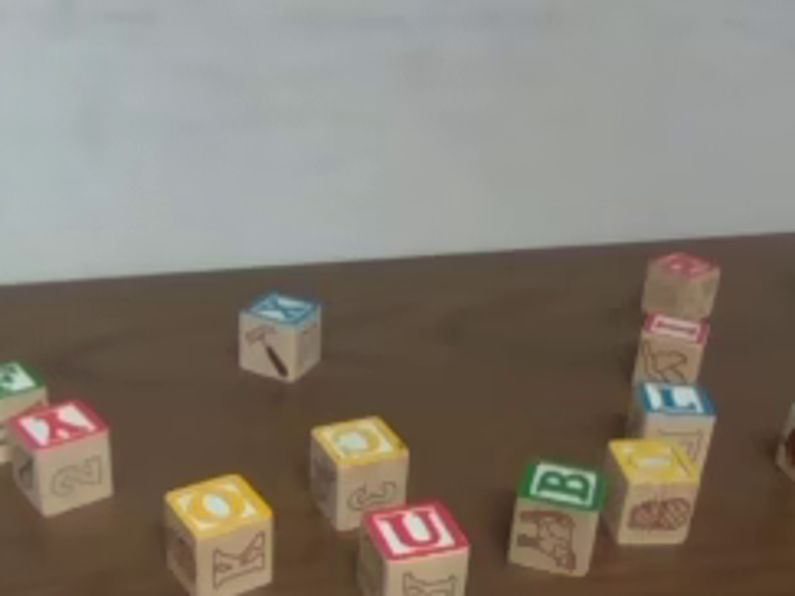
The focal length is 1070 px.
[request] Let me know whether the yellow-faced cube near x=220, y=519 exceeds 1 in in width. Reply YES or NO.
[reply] YES
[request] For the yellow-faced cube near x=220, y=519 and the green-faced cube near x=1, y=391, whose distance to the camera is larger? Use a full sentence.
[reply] Given the yellow-faced cube near x=220, y=519 and the green-faced cube near x=1, y=391, the farther one from the lens is the green-faced cube.
